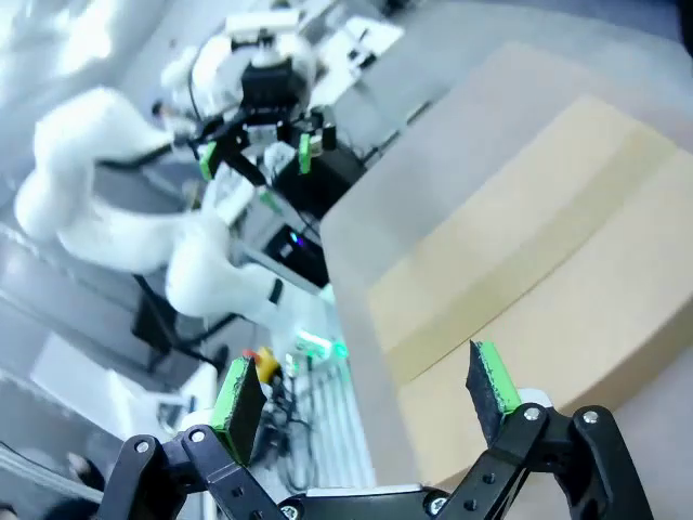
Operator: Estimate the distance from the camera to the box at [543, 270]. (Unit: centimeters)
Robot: 30.3 cm.
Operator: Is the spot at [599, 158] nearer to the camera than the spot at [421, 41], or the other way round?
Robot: The spot at [599, 158].
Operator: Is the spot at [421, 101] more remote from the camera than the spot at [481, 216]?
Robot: Yep.
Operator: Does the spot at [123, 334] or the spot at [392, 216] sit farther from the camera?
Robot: The spot at [123, 334].
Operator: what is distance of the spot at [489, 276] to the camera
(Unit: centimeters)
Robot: 34.4 cm.
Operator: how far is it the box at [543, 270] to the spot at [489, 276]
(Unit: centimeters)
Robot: 5.3 cm.
